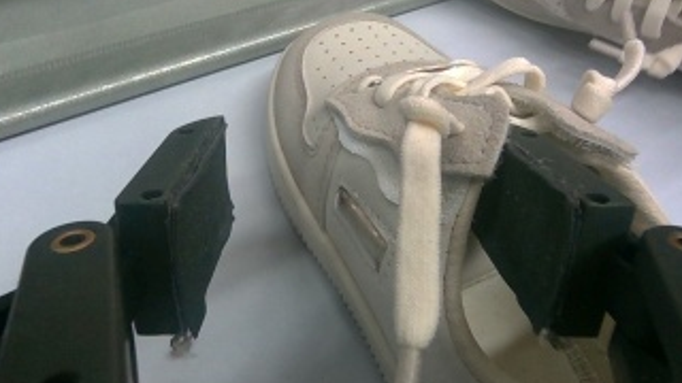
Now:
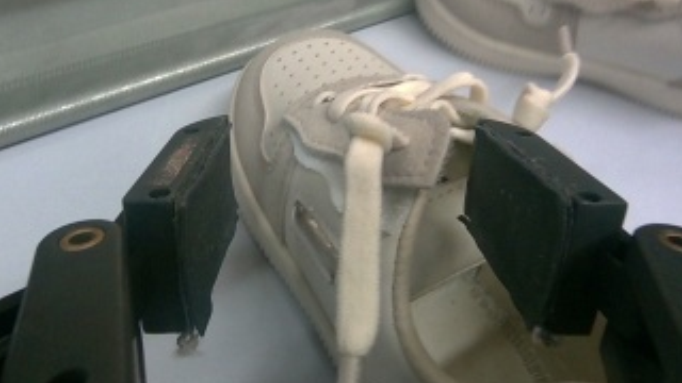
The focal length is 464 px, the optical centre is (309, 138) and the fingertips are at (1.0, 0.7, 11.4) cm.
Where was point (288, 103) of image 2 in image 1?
[332, 86]
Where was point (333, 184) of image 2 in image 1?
[380, 169]
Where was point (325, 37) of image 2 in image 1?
[367, 20]
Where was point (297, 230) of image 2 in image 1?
[339, 216]
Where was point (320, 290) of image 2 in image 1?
[363, 277]
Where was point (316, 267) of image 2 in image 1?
[360, 253]
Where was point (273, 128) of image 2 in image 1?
[316, 112]
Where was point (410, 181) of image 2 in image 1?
[465, 169]
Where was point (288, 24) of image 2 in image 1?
[329, 7]
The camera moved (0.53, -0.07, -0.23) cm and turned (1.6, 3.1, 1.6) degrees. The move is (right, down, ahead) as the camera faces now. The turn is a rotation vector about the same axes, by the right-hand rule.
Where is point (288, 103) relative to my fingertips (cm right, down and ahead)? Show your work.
Same point in image 1: (332, 86)
Lens distortion: small
Corrected for the turn = (332, 86) rotated by (-1.6, -3.1, -1.6) degrees = (306, 99)
Shift in x = 306 - 288 = 18 px
Pixels from centre = 306 - 309 = -3 px
Depth = (focal length * move right - pixels from centre * move ahead) / shift = (464 * 0.53 - (-3) * (-0.23)) / 18 = (245.92 - 0.69) / 18 = 245.23 / 18 = 13.6 cm
Right of the camera = (x - centre x) * depth / focal length = (288 - 309) * 13.6 / 464 = -0.6 cm
Down from the camera = (y - centre y) * depth / focal length = (103 - 138) * 13.6 / 464 = -1.0 cm
From the fingertips = (right, down, depth) - fingertips = (-0.6, -1.0, 13.6) - (1.0, 0.7, 11.4) = (-1.6, -1.7, 2.2) cm
Between the fingers? no
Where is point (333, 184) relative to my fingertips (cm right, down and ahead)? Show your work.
Same point in image 1: (380, 169)
Lens distortion: small
Corrected for the turn = (380, 169) rotated by (-1.6, -3.1, -1.6) degrees = (356, 180)
Shift in x = 356 - 333 = 23 px
Pixels from centre = 356 - 309 = 47 px
Depth = (focal length * move right - pixels from centre * move ahead) / shift = (464 * 0.53 - 47 * (-0.23)) / 23 = (245.92 - (-10.81)) / 23 = 256.73 / 23 = 11.2 cm
Right of the camera = (x - centre x) * depth / focal length = (333 - 309) * 11.2 / 464 = 0.6 cm
Down from the camera = (y - centre y) * depth / focal length = (184 - 138) * 11.2 / 464 = 1.1 cm
From the fingertips = (right, down, depth) - fingertips = (0.6, 1.1, 11.2) - (1.0, 0.7, 11.4) = (-0.4, 0.4, -0.2) cm
Between the fingers? yes
